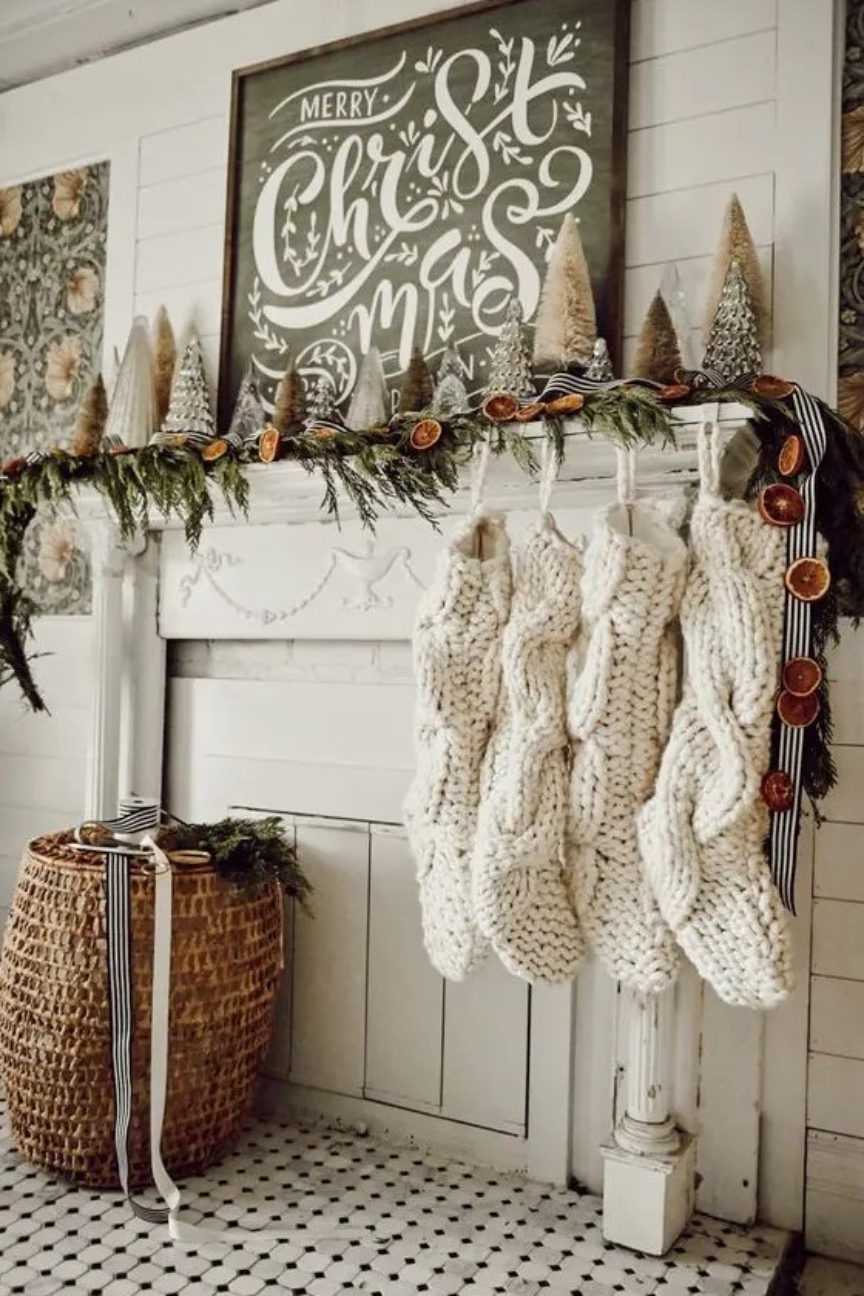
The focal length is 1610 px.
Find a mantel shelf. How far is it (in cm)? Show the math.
Position in the image: (503, 479)
Edges: (87, 520), (749, 414)
Apparent span = √((749 - 87)² + (520 - 414)²) = 670 px
Real span ≈ 86.8 cm
Distance = focal length × real span / apparent span = 1610 × 86.8 / 670 = 208.6 cm
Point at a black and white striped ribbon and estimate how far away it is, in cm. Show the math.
Position in the image: (798, 650)
Edges: (784, 904), (807, 395)
Apparent span = √((807 - 784)² + (904 - 395)²) = 510 px
Real span ≈ 54.8 cm
Distance = focal length × real span / apparent span = 1610 × 54.8 / 510 = 173.0 cm
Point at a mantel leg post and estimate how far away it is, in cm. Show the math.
Position in the image: (105, 670)
Edges: (102, 818), (108, 522)
Apparent span = √((108 - 102)² + (818 - 522)²) = 296 px
Real span ≈ 44.4 cm
Distance = focal length × real span / apparent span = 1610 × 44.4 / 296 = 241.5 cm
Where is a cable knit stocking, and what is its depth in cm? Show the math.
Position in the image: (722, 758)
Edges: (718, 438), (722, 994)
Apparent span = √((722 - 718)² + (994 - 438)²) = 556 px
Real span ≈ 59.6 cm
Distance = focal length × real span / apparent span = 1610 × 59.6 / 556 = 172.6 cm
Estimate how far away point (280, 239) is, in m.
2.421
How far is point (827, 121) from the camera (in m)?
2.038
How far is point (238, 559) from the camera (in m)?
2.373
